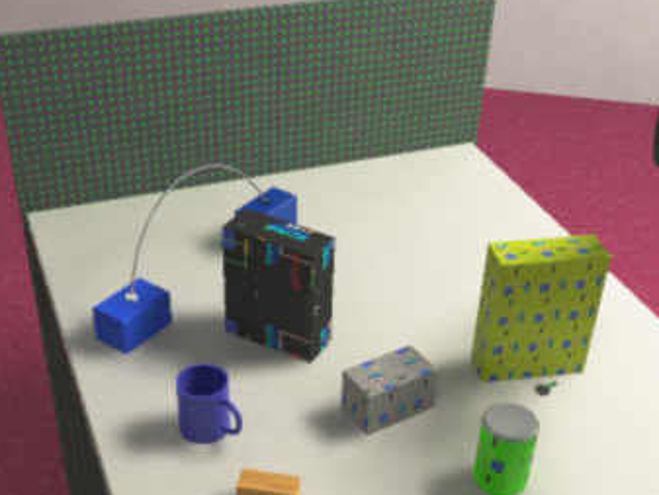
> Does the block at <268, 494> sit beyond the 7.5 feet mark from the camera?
No
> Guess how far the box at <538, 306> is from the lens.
Roughly 4.8 feet
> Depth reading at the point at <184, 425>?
Roughly 4.6 feet
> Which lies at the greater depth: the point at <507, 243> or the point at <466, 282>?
The point at <466, 282>
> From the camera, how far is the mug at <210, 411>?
Roughly 4.5 feet
